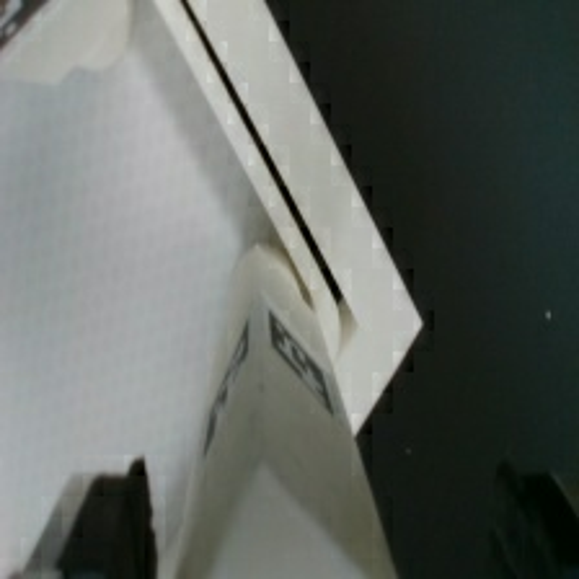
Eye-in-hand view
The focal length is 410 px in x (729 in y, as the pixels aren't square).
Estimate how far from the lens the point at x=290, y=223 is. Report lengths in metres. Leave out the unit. 0.17
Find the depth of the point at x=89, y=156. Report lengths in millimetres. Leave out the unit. 178
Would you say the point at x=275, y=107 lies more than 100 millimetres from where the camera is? Yes.
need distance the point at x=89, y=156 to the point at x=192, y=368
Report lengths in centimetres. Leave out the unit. 7
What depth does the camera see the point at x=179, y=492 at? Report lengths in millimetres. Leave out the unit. 201
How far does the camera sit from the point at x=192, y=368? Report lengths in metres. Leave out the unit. 0.19
